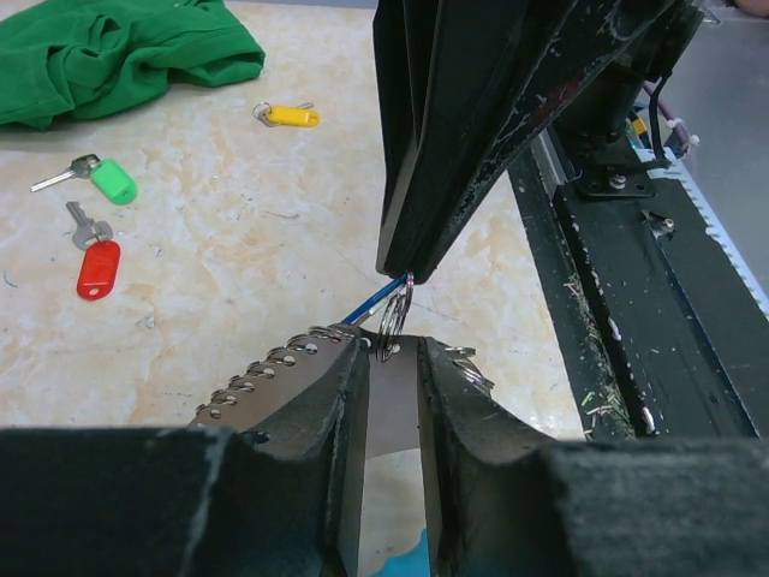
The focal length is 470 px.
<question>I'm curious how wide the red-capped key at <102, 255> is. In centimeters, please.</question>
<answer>2.4 centimeters</answer>
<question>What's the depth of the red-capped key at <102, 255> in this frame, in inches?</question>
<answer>12.6 inches</answer>
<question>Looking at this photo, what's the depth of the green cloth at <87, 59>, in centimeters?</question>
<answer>36.2 centimeters</answer>
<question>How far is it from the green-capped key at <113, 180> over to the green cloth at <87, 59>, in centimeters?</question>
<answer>10.0 centimeters</answer>
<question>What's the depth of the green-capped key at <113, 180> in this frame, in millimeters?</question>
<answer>355 millimeters</answer>
